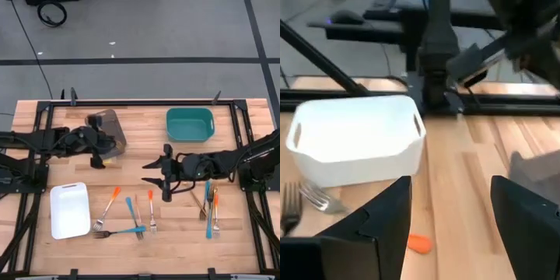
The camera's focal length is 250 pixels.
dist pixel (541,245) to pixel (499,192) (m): 0.03
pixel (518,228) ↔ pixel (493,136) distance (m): 0.45
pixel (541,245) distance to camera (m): 0.07
